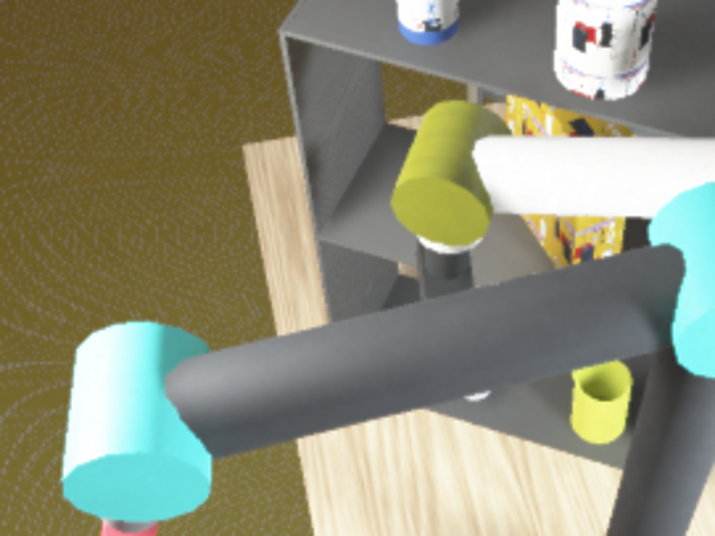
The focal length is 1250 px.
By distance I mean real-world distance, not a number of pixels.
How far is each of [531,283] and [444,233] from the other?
0.247m

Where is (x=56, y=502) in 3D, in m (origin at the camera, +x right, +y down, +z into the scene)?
(-0.586, 0.466, 2.587)

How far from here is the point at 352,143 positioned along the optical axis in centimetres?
141.5

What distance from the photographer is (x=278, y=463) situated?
102.23 inches

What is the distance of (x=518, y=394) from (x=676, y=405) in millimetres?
710

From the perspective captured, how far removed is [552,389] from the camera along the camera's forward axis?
158.8 centimetres

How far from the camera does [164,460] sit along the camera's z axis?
0.805 meters

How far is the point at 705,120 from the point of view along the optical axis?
1063 mm

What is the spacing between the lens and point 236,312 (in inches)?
112.06

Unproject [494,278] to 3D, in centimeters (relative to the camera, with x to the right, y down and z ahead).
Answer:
(14.7, 1.1, 134.1)

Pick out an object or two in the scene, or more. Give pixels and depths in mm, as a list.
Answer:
- jar [608,1]: 995 mm

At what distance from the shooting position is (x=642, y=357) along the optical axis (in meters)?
1.607

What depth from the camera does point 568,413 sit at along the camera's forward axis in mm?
1564
